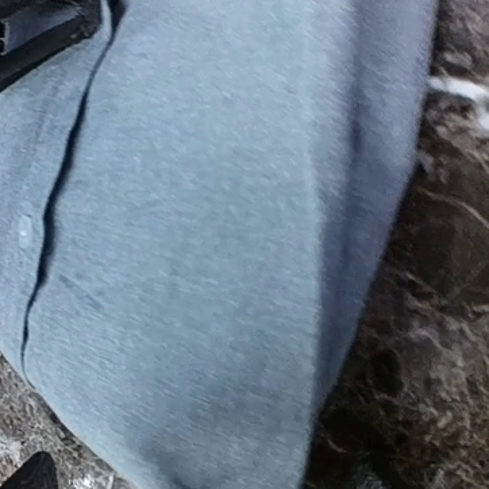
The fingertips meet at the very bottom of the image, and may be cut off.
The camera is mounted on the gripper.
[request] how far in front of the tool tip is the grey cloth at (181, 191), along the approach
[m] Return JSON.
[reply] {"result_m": 0.046}
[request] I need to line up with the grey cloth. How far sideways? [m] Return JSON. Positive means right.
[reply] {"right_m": -0.005}
